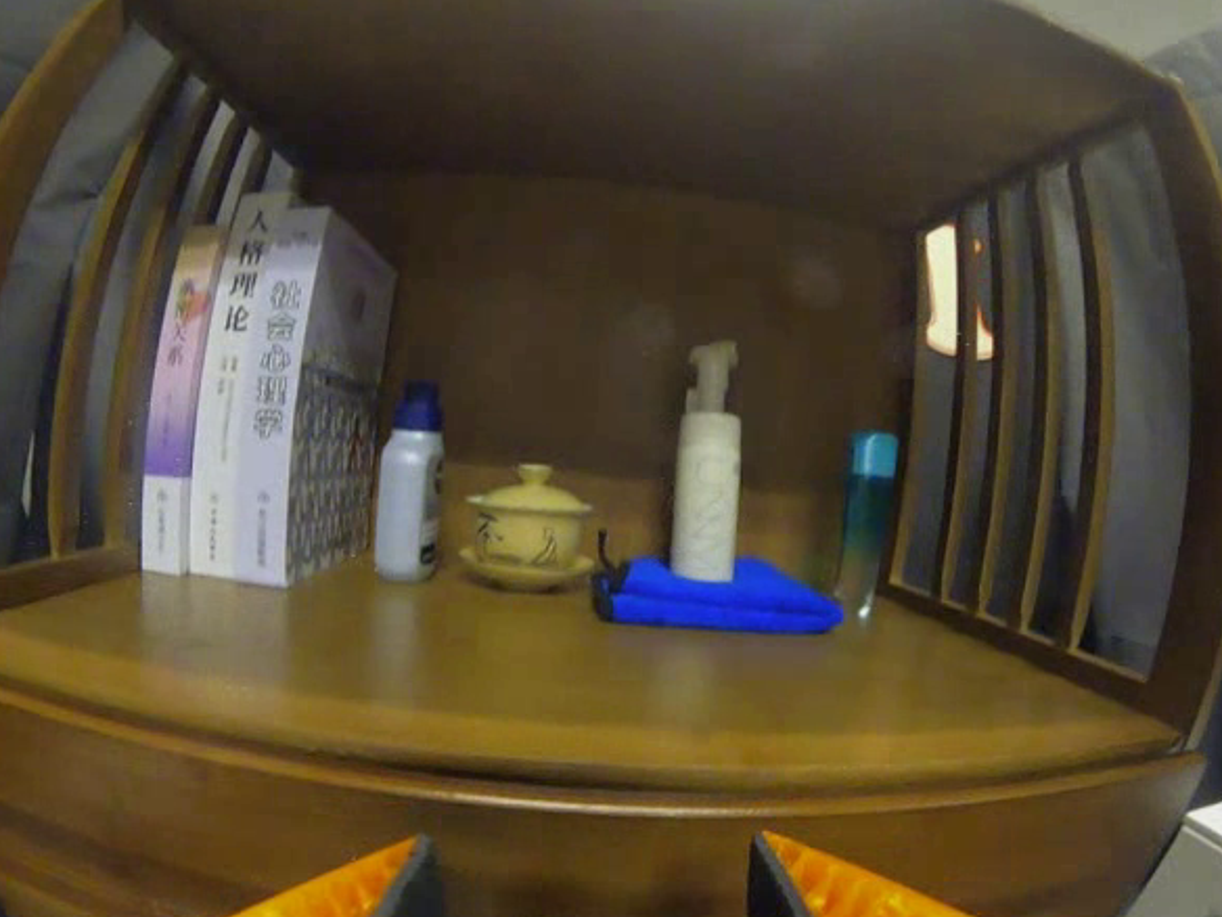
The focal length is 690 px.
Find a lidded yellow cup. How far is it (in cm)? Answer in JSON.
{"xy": [528, 530], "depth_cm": 41.1}
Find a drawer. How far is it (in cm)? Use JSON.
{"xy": [576, 863], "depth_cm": 17.5}
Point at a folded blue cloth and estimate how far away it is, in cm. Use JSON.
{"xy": [718, 595], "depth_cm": 38.2}
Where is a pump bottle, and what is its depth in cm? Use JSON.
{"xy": [704, 478], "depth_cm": 45.0}
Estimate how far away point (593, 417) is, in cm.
52.5
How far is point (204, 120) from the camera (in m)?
0.28
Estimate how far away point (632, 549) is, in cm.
54.4
